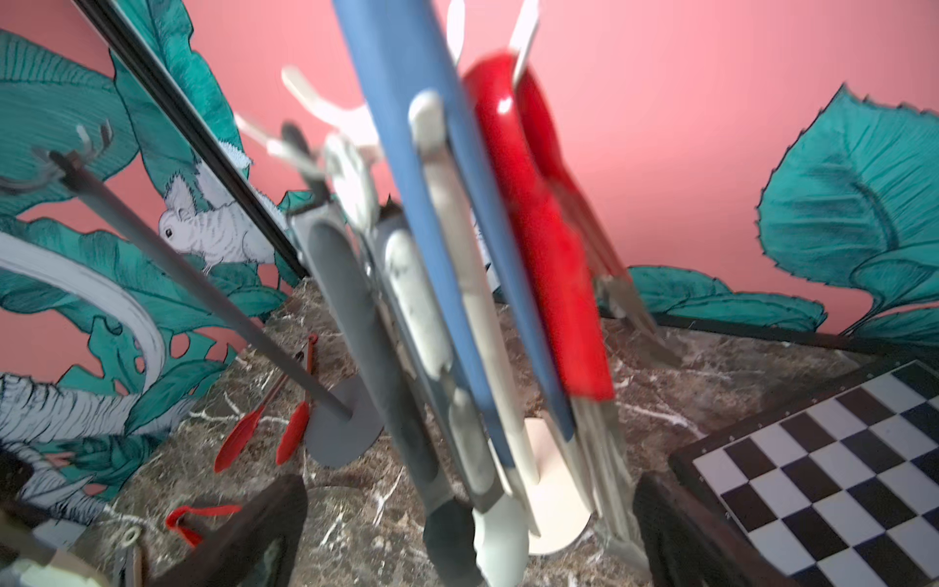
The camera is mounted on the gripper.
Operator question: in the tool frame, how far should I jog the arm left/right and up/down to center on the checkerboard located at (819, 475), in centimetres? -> right by 33.3 cm; down by 18.6 cm
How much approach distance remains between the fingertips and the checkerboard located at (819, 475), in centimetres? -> 14.8 cm
